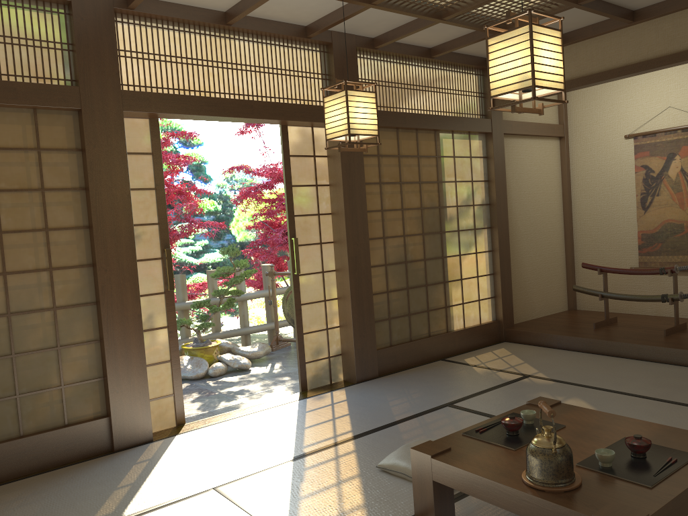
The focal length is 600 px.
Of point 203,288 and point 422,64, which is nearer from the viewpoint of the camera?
point 422,64

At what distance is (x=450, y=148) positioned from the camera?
6.00 m

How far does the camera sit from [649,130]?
639 centimetres

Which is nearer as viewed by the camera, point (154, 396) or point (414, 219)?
point (154, 396)

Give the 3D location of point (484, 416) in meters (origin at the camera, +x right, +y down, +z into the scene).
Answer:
(0.95, 1.08, 4.06)

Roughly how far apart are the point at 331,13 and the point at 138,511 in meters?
3.63

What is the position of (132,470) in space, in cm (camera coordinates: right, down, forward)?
(-126, 127, 355)

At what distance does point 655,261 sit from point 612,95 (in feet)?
6.25

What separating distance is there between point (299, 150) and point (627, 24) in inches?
118

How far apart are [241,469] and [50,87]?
8.48ft

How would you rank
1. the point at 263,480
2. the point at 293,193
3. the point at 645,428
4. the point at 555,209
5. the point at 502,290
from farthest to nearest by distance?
1. the point at 555,209
2. the point at 502,290
3. the point at 293,193
4. the point at 263,480
5. the point at 645,428

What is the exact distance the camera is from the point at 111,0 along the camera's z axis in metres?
3.88

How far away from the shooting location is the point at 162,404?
430cm

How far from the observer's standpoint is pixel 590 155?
22.8 ft

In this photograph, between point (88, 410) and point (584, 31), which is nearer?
point (88, 410)

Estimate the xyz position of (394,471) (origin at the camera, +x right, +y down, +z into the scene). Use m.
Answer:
(0.27, 1.15, 3.21)

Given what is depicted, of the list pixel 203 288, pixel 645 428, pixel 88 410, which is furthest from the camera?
pixel 203 288

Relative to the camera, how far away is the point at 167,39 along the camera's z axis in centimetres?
421

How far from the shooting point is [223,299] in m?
7.30

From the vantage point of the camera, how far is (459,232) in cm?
609

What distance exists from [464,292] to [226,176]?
6.37 metres

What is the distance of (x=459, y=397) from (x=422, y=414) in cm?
47

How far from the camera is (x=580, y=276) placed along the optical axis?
7.19m
